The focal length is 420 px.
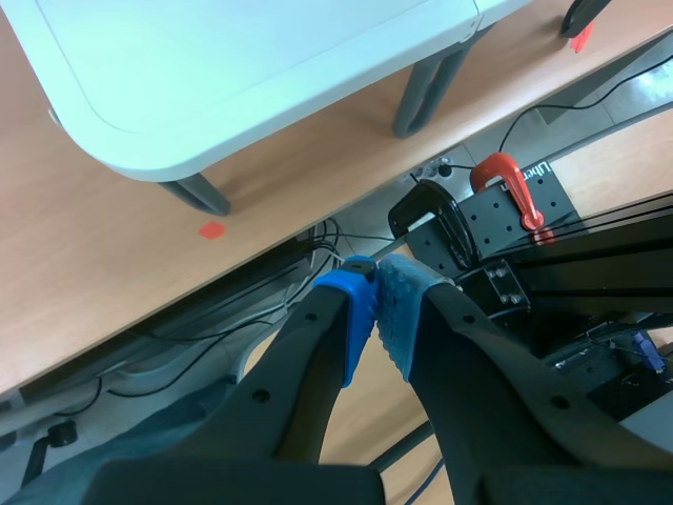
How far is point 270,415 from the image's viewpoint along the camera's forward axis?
0.07 meters

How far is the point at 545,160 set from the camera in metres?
0.48

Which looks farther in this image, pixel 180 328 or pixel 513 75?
pixel 180 328

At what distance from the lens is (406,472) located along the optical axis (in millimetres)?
447

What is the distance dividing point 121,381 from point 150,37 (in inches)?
43.93

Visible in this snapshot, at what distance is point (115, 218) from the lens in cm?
47.5

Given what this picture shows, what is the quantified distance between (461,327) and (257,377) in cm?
4.4

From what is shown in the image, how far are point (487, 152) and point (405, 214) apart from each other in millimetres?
802

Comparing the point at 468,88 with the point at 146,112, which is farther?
the point at 468,88

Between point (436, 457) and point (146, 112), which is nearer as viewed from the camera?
point (146, 112)

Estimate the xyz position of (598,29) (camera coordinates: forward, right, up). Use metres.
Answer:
(0.514, 0.325, 0.291)

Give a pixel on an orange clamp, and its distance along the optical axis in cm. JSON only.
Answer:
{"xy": [518, 187], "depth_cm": 45.3}

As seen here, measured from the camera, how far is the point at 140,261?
1.547 ft

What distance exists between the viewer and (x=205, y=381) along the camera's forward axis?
1.15 meters

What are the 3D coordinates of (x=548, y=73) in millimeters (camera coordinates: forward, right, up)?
(507, 258, 233)

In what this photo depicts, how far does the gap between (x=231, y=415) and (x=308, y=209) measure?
0.43 meters

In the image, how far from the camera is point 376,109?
0.50 m

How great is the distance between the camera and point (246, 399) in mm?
69
